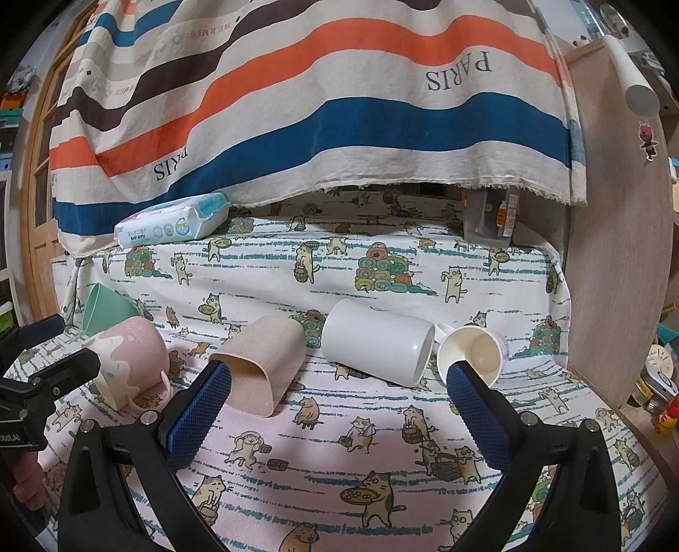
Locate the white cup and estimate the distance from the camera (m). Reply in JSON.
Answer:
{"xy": [377, 342], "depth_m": 0.267}

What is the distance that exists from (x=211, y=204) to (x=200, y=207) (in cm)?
3.2

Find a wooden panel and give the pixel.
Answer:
(615, 255)

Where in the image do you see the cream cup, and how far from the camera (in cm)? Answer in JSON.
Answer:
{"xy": [473, 353], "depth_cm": 30.4}

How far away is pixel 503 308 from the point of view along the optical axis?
1.102ft

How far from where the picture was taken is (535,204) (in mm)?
367

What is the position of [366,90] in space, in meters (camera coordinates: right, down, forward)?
(0.033, -0.234, 0.247)

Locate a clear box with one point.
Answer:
(488, 221)

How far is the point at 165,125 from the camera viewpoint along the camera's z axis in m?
0.346

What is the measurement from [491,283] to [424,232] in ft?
0.426

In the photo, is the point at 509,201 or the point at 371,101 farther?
the point at 509,201

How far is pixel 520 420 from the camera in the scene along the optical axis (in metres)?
0.060

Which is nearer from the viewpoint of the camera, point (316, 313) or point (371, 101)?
point (371, 101)

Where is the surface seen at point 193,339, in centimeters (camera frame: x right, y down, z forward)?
(-22.3, 8.2, 35.0)

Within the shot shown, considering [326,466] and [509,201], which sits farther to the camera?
[509,201]

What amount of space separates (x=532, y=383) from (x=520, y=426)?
297 mm

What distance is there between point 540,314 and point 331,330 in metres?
0.345

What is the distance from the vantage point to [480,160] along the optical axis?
0.247 m

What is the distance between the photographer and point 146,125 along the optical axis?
0.322 metres

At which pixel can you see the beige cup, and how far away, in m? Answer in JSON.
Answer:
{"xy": [263, 365], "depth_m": 0.214}

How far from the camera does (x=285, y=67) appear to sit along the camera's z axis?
0.276m

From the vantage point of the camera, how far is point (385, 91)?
9.91 inches
